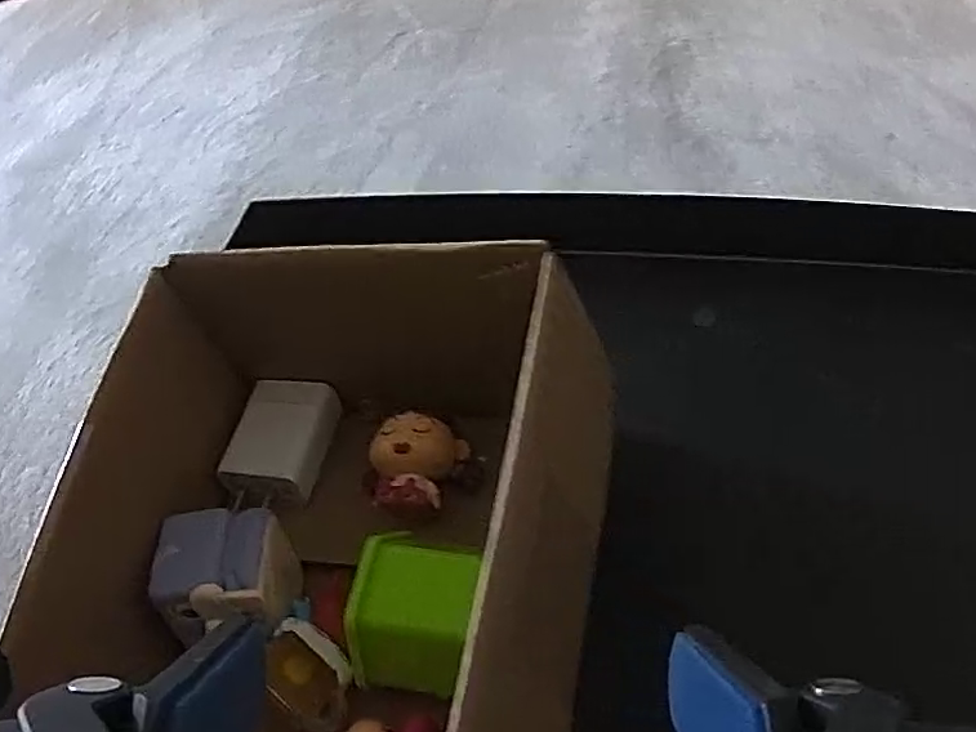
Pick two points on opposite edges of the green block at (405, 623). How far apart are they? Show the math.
Actual span: about 4.5 cm
Edges: (393, 687), (422, 545)
Apparent span = sqrt((422 - 393)^2 + (687 - 545)^2) = 145 px
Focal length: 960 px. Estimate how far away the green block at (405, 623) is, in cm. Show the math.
Distance = focal length * actual span / apparent span = 960 * 4.5 / 145 = 29.8 cm
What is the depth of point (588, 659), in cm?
31.0
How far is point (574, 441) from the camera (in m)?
0.288
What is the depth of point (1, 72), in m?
0.731
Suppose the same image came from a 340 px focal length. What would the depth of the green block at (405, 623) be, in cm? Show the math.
Distance = focal length * actual span / apparent span = 340 * 4.5 / 145 = 10.6 cm
